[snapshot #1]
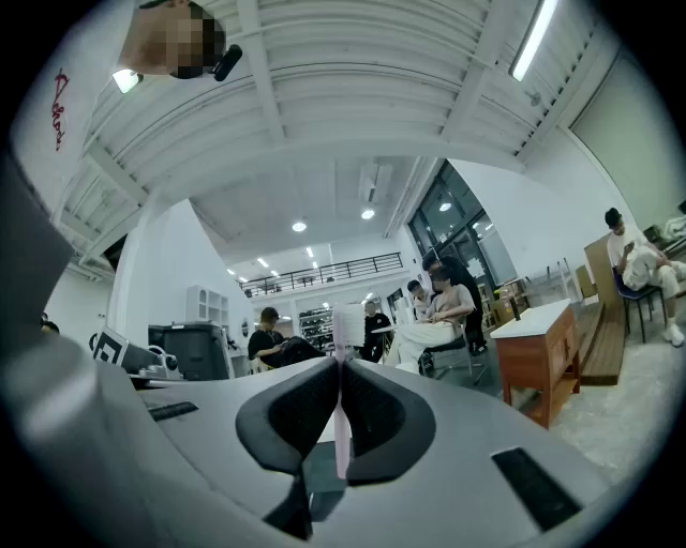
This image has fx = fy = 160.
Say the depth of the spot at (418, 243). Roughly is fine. 21 feet or so.
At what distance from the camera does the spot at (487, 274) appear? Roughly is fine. Somewhere near 11 feet.
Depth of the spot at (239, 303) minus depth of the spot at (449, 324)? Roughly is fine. 8 feet farther.
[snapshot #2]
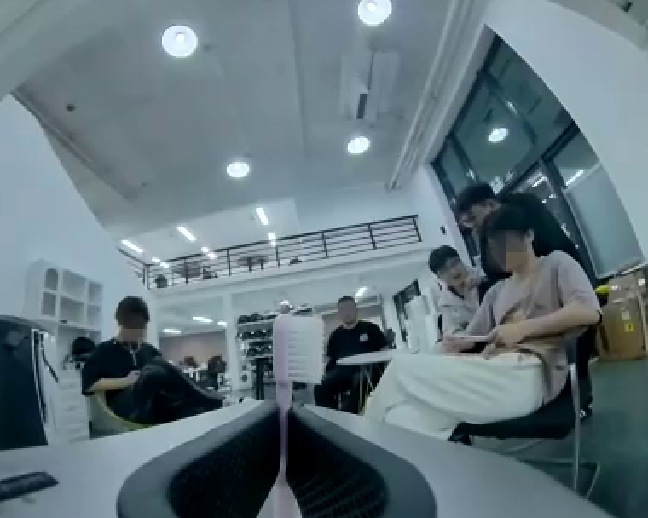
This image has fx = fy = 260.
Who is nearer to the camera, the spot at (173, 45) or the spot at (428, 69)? The spot at (173, 45) is nearer the lens.
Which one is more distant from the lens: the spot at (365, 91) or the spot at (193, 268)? The spot at (193, 268) lies farther out.
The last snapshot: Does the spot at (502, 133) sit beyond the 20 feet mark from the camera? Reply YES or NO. NO
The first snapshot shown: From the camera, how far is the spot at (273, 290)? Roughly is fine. That's 22 feet.
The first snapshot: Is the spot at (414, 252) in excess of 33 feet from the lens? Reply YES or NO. NO
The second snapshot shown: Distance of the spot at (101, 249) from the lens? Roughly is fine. It's about 9 feet away.
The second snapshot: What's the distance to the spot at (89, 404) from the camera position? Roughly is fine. I'd estimate 6 feet.
